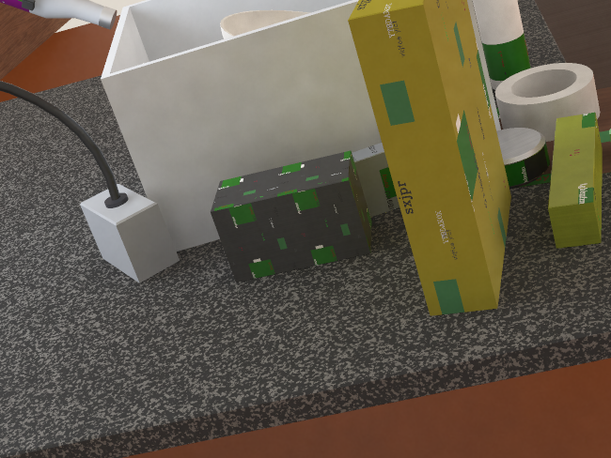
**Question:** How far back from the lens is the surface at x=492, y=71? Use meters. No need to be exact.
**Answer:** 1.4

**Question:** In this photo, does the box seen at x=435, y=121 lie less than 0.4 meters from the point the shot was taken from? Answer yes or no.
**Answer:** No.

**Question:** Compare the surface at x=418, y=400 with the surface at x=129, y=23: which one is closer to the camera?
**Answer:** surface at x=129, y=23

**Question:** the camera and the surface at x=226, y=248 less than 1.7 meters apart? Answer yes or no.
**Answer:** Yes.

**Question:** Using depth, how far is the box seen at x=435, y=121 from the surface at x=505, y=1? Use meters. No need to be exact.
**Answer:** 0.5

**Question:** Quick sanity check: the surface at x=165, y=344 more than 2 meters out from the camera? Answer yes or no.
**Answer:** No.

**Question:** camera to the surface at x=70, y=310 distance pls
Use meters. No need to be exact.
**Answer:** 1.2

